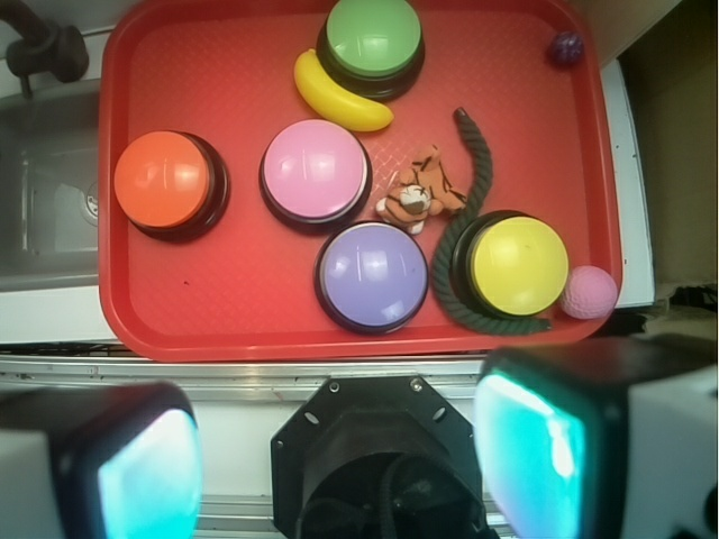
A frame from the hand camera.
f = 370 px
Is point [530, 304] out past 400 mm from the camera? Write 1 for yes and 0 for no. 0
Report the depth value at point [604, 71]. approximately 300 mm
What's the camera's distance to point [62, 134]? approximately 302 mm
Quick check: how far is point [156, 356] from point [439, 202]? approximately 242 mm
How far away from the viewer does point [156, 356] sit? approximately 278 mm
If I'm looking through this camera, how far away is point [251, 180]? approximately 295 mm
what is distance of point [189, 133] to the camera approximately 297 mm
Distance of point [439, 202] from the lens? approximately 269 mm
